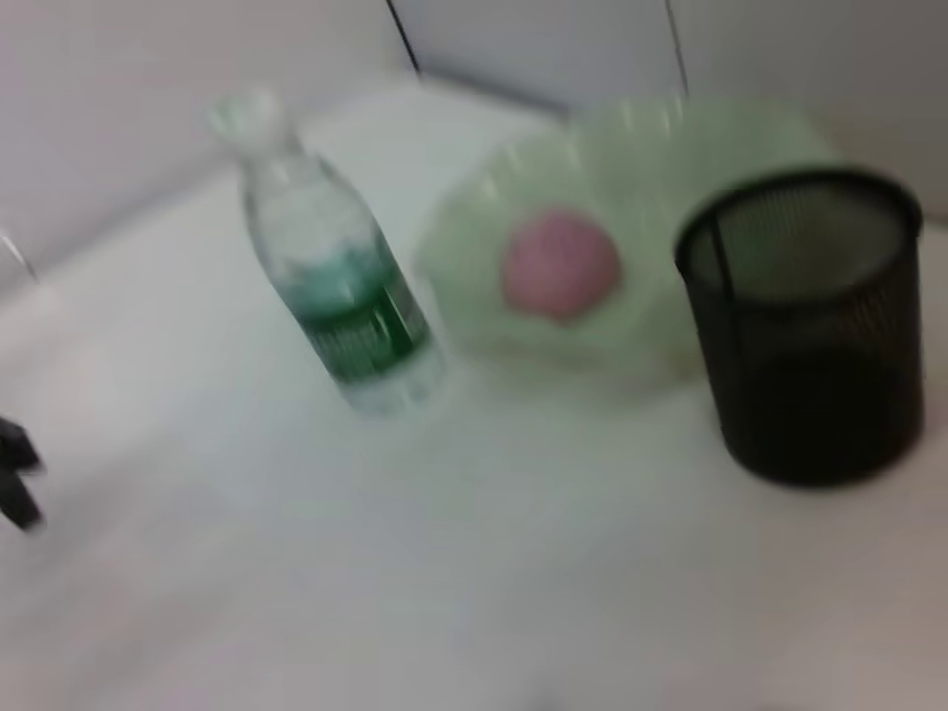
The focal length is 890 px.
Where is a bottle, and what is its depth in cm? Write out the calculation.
Pixel: (334, 283)
Opposite edges: (270, 280), (375, 222)
Span in the image = √((375 − 270)² + (280 − 222)²) = 120 px
Physical span ≈ 5.7 cm
Distance = focal length × physical span ÷ span in the image = 890 × 5.7 ÷ 120 = 42.3 cm
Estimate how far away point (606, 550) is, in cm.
36.8
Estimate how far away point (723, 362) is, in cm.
33.7
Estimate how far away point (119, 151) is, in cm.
77.8
